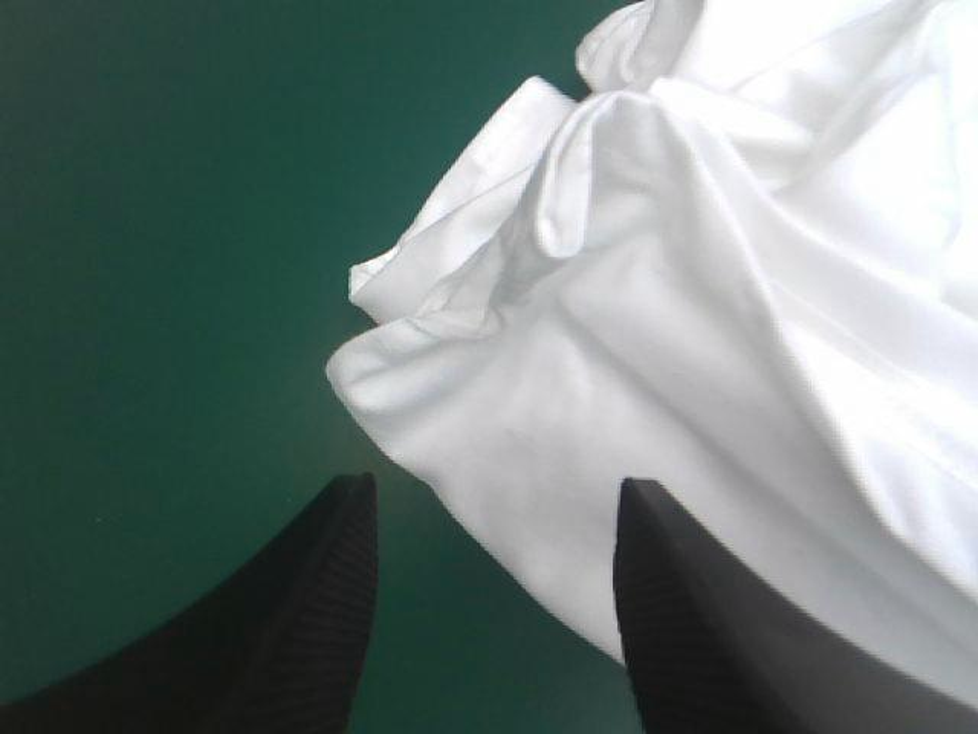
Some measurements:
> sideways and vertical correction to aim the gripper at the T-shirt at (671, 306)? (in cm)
right by 5.3 centimeters and up by 0.2 centimeters
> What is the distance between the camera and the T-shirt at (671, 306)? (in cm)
about 22.2 centimeters
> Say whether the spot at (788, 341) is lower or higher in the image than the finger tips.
higher
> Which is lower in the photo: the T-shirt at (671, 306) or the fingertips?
the fingertips
